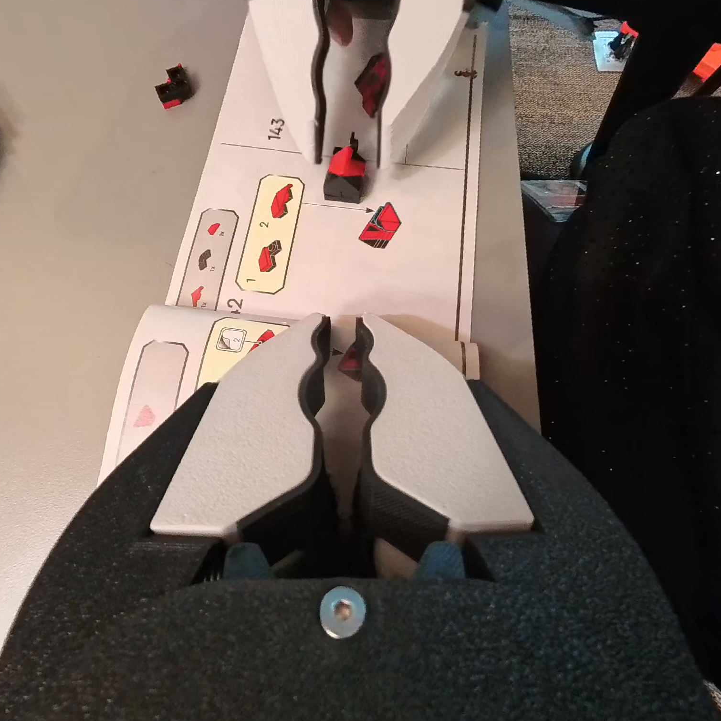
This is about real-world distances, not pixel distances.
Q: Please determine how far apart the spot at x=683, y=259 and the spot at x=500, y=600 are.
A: Roughly 212 millimetres.
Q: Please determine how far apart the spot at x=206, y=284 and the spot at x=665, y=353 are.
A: Roughly 207 millimetres.
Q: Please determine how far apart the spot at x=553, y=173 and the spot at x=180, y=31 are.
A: Roughly 1079 millimetres.
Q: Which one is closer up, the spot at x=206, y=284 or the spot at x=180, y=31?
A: The spot at x=206, y=284.
